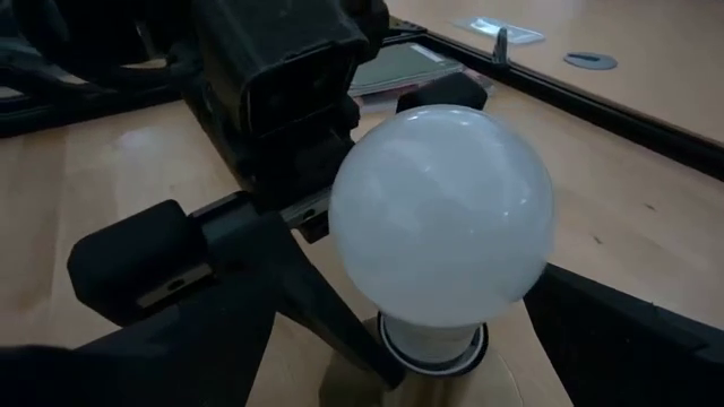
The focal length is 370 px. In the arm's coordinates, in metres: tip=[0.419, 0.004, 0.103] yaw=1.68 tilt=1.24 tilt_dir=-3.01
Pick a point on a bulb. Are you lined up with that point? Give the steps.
Bulb: at (441, 204)
Spot straight below the gripper: (401, 267)
Error right in the picture ≈ 0.007 m
Error up in the picture ≈ -0.011 m, after correcting for the viewing angle (in raw pixels, the point is above the landing spot)
Picture right, in the arm's axes = (cos(yaw), sin(yaw)) = (cos(1.68), sin(1.68)) = (-0.109, 0.994)
Picture up, in the arm's axes = (-sin(yaw), cos(yaw)) = (-0.994, -0.109)
Move = error right × picture right + error up × picture up = 0.007 × (-0.109, 0.994) + (-0.011) × (-0.994, -0.109) = (0.010, 0.008) m
New position = tip + move = (0.419, 0.004) + (0.010, 0.008) = (0.429, 0.012) m
Distance to move = √(0.010² + 0.008²) = 0.013 m
Lined up (within 0.02 m)? 0.013 < 0.02, so yes
